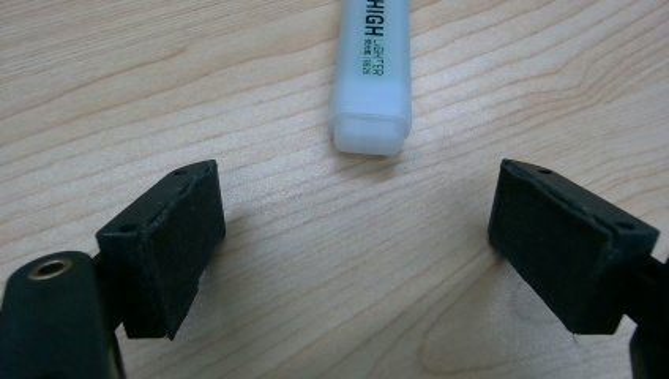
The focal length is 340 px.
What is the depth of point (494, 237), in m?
0.10
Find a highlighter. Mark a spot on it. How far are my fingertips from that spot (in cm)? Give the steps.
Where the fingertips would meet: at (349, 174), depth ≈ 10.8 cm
Highlighter: at (370, 101), depth ≈ 10.4 cm
Ahead = object depth - fingertip depth = 10.4 - 10.8 = -0.4 cm
Right of the fingertips ≈ 0.6 cm
Down from the fingertips ≈ -2.2 cm
Straight-line distance = √(ahead² + right² + down²) = √((-0.4)² + 0.6² + (-2.2)²) = 2.3 cm
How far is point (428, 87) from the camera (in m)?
0.12
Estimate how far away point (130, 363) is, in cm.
8.8
